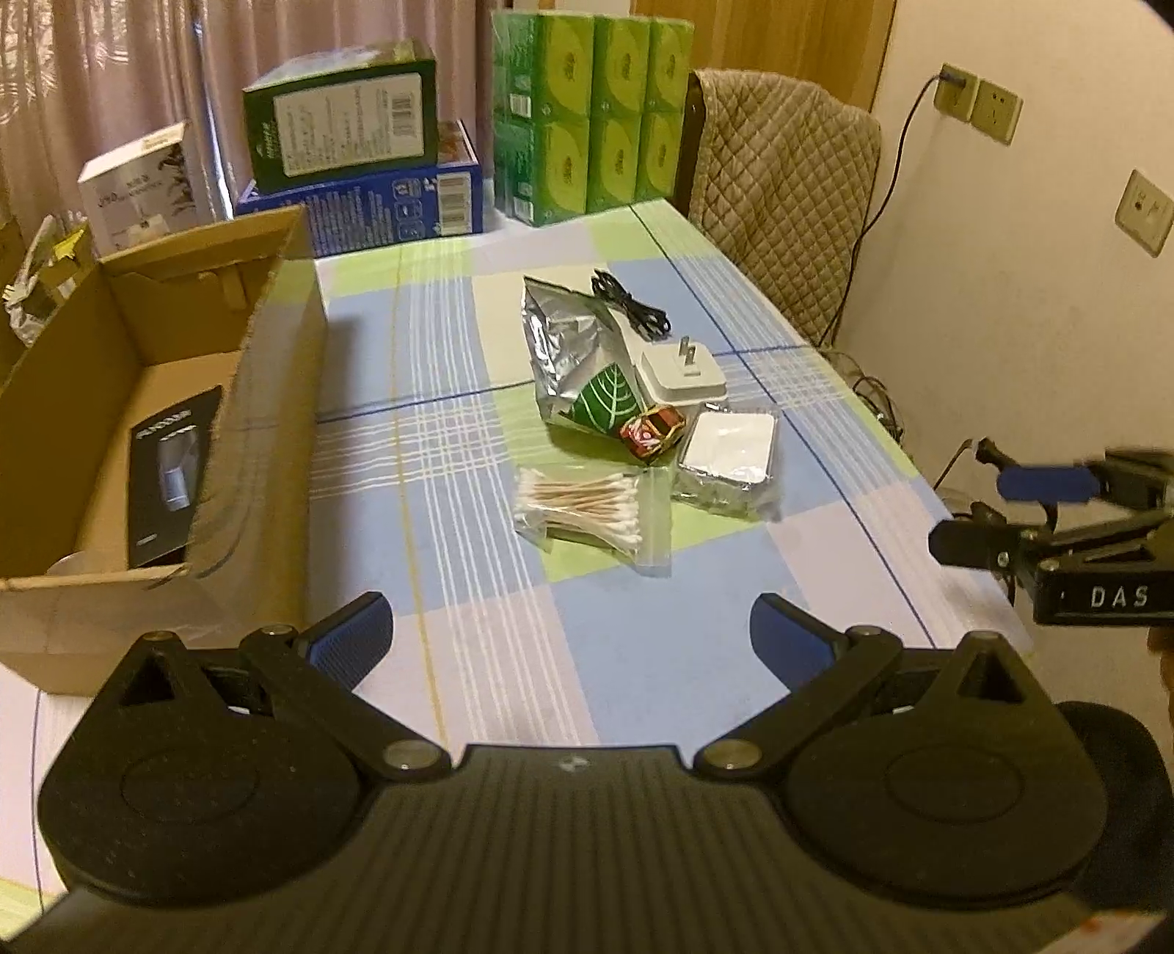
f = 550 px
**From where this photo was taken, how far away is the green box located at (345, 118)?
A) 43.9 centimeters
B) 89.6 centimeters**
A

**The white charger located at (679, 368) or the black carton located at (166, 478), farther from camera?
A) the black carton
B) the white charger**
B

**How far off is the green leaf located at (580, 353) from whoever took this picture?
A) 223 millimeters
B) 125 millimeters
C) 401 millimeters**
C

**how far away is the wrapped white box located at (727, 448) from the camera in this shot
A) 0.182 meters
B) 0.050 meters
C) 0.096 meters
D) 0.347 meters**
D

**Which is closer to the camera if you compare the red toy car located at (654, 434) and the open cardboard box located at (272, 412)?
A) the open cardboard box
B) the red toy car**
A

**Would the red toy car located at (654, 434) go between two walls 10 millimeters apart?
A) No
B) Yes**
A

